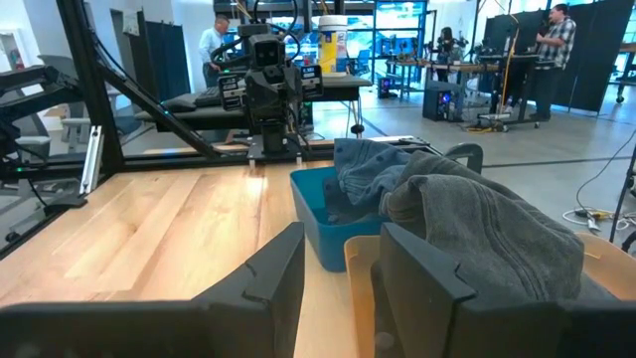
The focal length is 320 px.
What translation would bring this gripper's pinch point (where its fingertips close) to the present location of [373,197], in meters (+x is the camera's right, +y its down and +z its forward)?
(0.057, 0.001, 0.269)

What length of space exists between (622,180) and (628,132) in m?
1.937

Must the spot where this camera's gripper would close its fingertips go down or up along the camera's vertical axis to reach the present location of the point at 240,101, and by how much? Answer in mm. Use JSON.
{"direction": "up", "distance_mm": 157}

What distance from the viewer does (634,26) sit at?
4354mm

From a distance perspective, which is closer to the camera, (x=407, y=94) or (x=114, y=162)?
(x=114, y=162)

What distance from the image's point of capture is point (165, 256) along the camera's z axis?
420mm

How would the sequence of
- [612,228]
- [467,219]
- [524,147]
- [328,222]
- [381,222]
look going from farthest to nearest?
[524,147] > [612,228] > [328,222] > [381,222] > [467,219]

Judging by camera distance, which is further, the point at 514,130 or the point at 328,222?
the point at 514,130

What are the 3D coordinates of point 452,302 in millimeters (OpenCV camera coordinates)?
(27, 24, 62)

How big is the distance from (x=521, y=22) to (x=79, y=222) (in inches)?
210.53

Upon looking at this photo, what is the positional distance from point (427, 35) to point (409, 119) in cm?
131.0

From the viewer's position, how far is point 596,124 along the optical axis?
4.411 m

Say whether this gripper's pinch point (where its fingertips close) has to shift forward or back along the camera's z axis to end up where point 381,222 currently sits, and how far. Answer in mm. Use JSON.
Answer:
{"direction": "forward", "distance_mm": 251}

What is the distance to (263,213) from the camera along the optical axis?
1.719 ft

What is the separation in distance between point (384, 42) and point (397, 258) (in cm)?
547.3

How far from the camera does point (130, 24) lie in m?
3.541

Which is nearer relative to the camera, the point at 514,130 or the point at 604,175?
the point at 604,175

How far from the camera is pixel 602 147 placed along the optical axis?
11.595ft

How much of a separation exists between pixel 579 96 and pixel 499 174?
117.97 inches

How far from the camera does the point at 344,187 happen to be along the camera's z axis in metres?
0.436

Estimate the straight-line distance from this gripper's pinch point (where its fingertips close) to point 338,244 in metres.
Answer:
0.257

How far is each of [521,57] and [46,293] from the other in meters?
4.977

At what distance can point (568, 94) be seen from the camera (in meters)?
4.735

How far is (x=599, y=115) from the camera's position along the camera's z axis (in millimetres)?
4832

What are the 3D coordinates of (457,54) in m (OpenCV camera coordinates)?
(2.020, -1.807, 4.553)

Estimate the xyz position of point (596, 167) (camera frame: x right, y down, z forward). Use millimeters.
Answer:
(2659, -129, 3012)

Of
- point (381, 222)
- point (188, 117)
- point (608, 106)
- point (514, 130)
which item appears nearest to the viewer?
point (381, 222)
